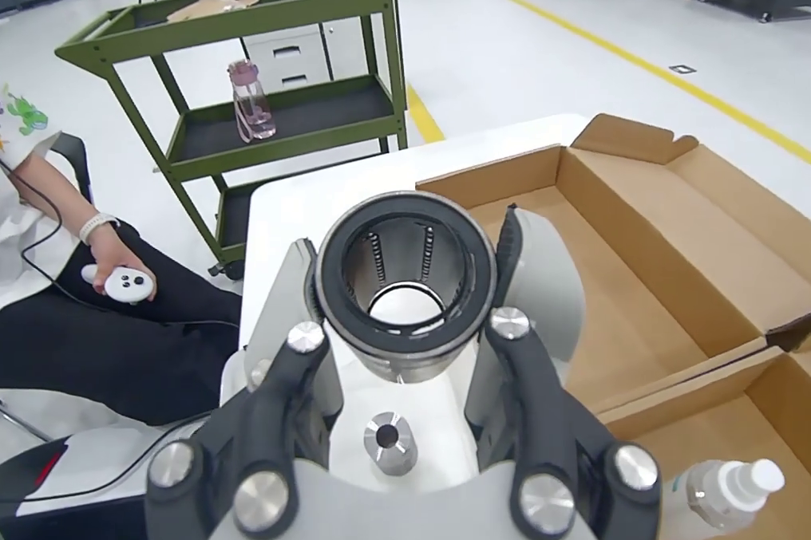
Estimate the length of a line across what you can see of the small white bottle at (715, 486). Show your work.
Physical size ~ 3.9 cm
Opposite edges: (708, 461), (728, 533)
Size in pixels = sqrt((728 - 708)**2 + (533 - 461)**2) = 75 px
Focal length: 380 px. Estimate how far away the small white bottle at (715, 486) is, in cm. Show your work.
Depth = focal length * physical size / size in pixels = 380 * 3.9 / 75 = 19.8 cm
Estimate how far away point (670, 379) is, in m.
0.28
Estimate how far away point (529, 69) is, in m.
2.30
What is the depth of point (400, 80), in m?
0.99
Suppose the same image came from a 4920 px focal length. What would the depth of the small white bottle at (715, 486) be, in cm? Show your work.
Depth = focal length * physical size / size in pixels = 4920 * 3.9 / 75 = 255.8 cm
